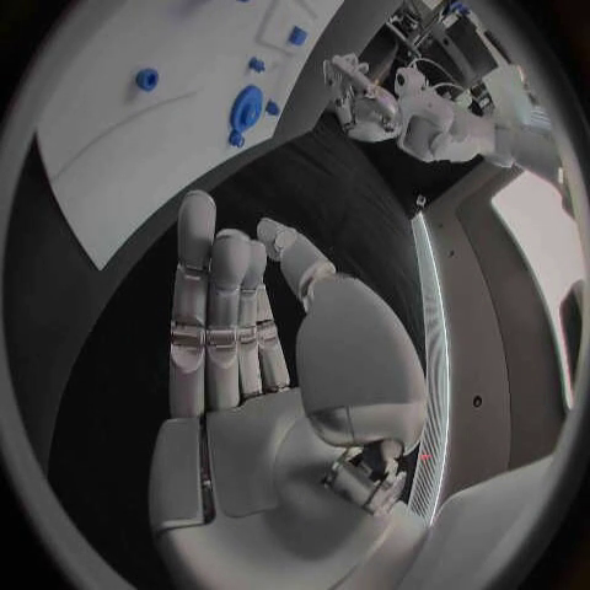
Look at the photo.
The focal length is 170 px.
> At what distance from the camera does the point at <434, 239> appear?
1.640 m
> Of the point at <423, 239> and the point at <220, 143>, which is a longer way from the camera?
the point at <423, 239>
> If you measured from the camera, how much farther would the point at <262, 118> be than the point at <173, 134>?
0.123 m
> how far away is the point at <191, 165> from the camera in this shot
0.170 m
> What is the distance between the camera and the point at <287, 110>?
0.295 m
